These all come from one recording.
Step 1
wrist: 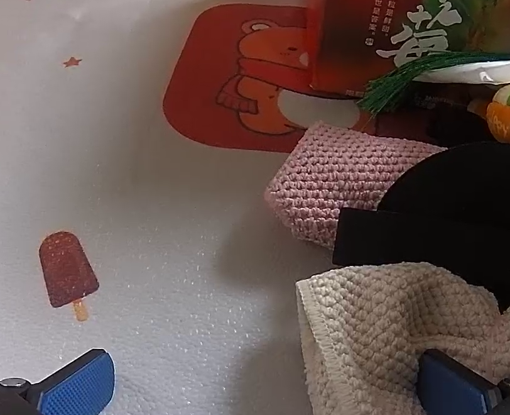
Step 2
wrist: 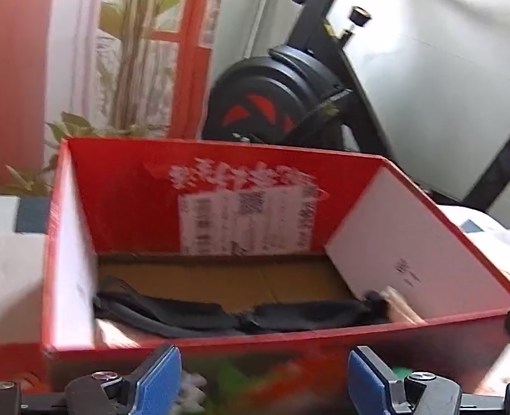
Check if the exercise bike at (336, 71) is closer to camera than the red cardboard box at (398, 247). no
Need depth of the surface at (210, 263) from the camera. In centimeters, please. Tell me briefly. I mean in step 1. The depth is 19 centimeters.
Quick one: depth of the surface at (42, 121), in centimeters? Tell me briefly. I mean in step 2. 77 centimeters or so.
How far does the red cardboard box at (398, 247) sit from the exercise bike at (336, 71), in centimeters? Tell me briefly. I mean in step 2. Close to 80 centimeters.
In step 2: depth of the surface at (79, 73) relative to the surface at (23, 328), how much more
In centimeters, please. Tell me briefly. Something like 43 centimeters.
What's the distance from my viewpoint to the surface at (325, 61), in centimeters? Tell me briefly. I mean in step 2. The surface at (325, 61) sits about 113 centimeters away.
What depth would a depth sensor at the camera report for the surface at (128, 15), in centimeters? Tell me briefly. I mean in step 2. Depth: 79 centimeters.
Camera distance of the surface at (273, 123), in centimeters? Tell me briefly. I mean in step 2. The surface at (273, 123) sits about 125 centimeters away.
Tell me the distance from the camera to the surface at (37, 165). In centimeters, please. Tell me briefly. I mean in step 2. 80 centimeters.
